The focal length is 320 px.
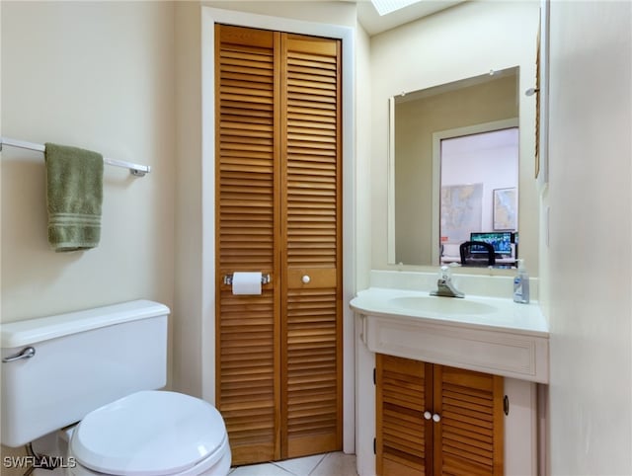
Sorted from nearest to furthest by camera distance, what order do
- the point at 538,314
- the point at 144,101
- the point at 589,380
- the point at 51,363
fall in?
the point at 589,380
the point at 51,363
the point at 538,314
the point at 144,101

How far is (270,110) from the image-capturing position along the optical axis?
1518mm

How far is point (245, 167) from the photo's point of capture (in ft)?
4.90

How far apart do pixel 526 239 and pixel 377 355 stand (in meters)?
0.86

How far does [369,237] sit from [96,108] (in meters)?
1.41

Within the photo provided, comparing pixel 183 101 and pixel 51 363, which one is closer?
pixel 51 363

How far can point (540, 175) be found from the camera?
1151 mm

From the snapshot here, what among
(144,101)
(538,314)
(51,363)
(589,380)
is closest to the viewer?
(589,380)

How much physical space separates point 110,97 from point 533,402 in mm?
1974

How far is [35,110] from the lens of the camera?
110 centimetres

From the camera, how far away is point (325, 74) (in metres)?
1.57

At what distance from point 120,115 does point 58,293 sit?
760mm

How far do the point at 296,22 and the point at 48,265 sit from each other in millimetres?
1461

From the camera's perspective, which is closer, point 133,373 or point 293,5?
point 133,373

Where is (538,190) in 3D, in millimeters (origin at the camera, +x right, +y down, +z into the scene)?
(964, -207, 1379)

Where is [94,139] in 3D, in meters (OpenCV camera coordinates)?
(-0.89, -0.39, 1.27)

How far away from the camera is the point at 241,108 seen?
58.7 inches

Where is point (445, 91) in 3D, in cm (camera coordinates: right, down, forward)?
(68, -77, 168)

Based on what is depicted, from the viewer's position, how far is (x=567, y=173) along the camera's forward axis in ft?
2.47

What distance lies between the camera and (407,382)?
4.22ft

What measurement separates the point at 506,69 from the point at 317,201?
1.09 metres

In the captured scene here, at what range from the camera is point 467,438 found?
3.83ft

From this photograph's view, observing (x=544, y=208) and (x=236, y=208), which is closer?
(x=544, y=208)
